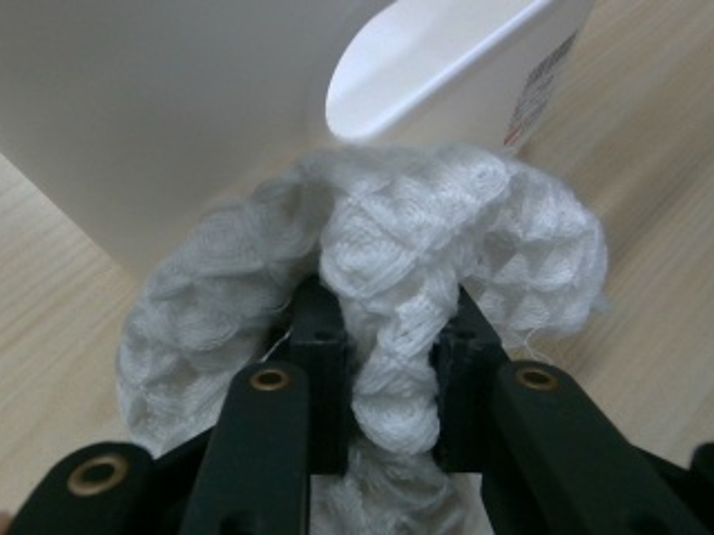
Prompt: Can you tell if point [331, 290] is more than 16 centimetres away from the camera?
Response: No.

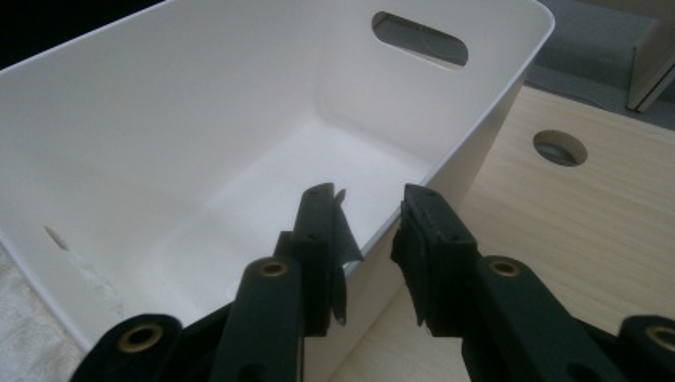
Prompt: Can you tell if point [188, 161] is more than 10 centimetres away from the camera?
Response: Yes.

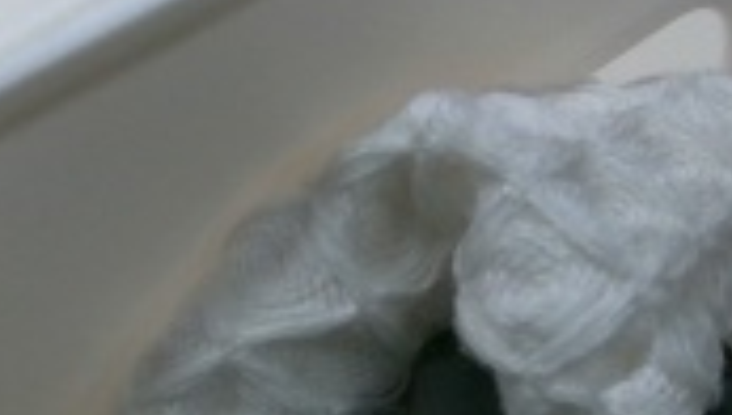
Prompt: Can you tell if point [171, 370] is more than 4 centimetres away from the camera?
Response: Yes.

